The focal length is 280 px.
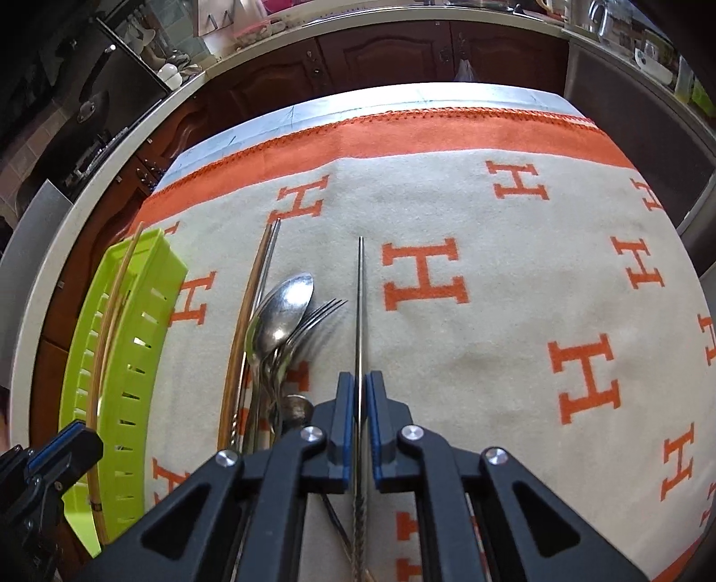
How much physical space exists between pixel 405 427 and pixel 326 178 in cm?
19.5

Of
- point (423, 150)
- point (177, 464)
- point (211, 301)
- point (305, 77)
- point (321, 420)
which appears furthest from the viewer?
point (305, 77)

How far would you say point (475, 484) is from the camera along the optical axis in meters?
0.063

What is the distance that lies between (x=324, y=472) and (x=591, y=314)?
0.527 ft

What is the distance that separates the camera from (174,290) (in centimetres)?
18.9

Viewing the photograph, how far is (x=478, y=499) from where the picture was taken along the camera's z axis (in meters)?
0.061

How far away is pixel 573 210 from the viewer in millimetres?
147

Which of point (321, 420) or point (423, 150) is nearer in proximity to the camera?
point (321, 420)

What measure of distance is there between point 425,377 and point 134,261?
0.917 feet

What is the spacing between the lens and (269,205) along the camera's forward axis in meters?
0.209

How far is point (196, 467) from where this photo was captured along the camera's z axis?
0.424ft

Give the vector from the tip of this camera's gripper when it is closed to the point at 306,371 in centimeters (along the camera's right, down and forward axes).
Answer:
(-2.9, -0.3, 1.3)

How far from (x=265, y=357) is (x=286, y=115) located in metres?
0.344

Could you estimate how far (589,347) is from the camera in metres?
0.111

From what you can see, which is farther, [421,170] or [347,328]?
[421,170]

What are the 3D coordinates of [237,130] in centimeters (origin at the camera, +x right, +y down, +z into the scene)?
(-18.9, -27.9, 33.0)

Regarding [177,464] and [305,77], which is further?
[305,77]

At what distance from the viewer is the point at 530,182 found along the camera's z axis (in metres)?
0.165

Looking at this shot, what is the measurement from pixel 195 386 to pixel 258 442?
2.50 inches

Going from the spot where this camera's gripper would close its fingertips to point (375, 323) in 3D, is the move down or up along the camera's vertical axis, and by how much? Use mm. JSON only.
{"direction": "up", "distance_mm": 29}

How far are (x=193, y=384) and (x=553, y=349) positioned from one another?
21.9 centimetres

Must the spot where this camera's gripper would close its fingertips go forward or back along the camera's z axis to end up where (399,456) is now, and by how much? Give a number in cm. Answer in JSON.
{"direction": "back", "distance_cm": 5.6}

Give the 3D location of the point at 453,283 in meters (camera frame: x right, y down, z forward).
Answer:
(0.053, -0.014, 0.145)

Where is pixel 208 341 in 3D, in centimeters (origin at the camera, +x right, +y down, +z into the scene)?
(-10.3, 2.2, 16.6)

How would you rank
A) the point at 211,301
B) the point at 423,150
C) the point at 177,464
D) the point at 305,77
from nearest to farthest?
the point at 177,464 → the point at 211,301 → the point at 423,150 → the point at 305,77

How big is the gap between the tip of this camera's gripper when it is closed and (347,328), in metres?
0.033

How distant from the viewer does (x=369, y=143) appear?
218 mm
